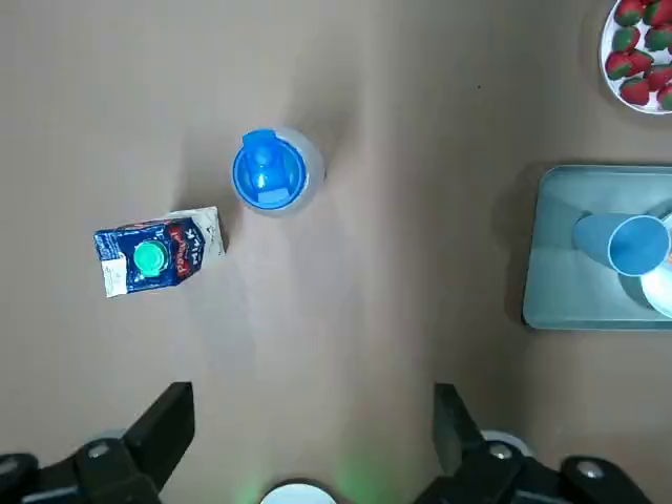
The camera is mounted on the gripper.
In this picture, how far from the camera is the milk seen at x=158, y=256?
roughly 41.7 cm
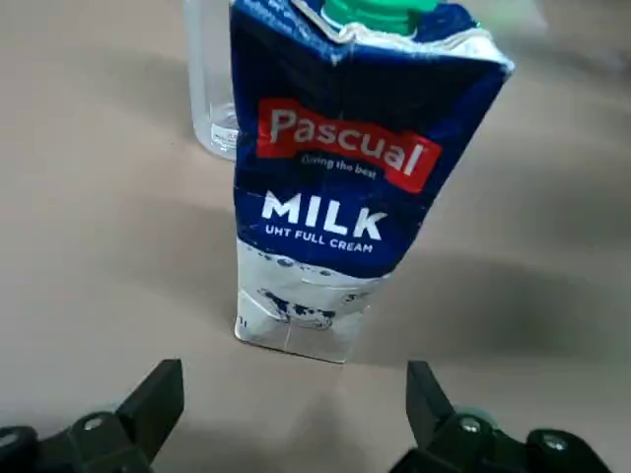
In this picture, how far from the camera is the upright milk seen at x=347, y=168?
roughly 12.9 cm
